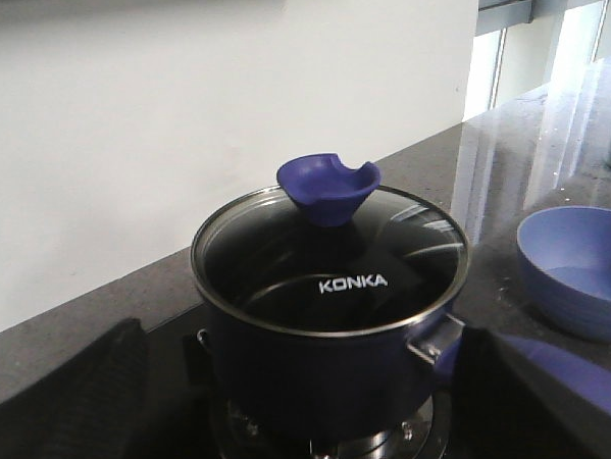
From the camera, how far is point (575, 336)? Reply in plain English.
The depth of point (575, 336) is 43.5 centimetres.
Judge whether point (90, 205) lies more than 30 centimetres away from the camera. (yes/no)
Yes
What's the range from the camera to point (61, 421)? Reply in plain English.
The distance from the camera to point (61, 421) comes out to 7.3 centimetres.
Say the depth of point (272, 255). Reply in plain English.
The estimated depth of point (272, 255) from the camera is 29.2 centimetres.
camera to point (56, 130) distance pls
Reply in plain English.
The camera is separated from point (56, 130) by 42.0 centimetres.
What distance separates point (378, 71) from the camera? Reply in plain English.
Seen from the camera, point (378, 71) lies at a depth of 66.7 centimetres.
Measure the straight-line distance from point (378, 71) to point (55, 298). Reply in plain English.
Point (378, 71) and point (55, 298) sit about 47.1 centimetres from each other.
Tell me the distance between the camera and point (55, 298). Reply in plain English.
The camera is separated from point (55, 298) by 48.3 centimetres.
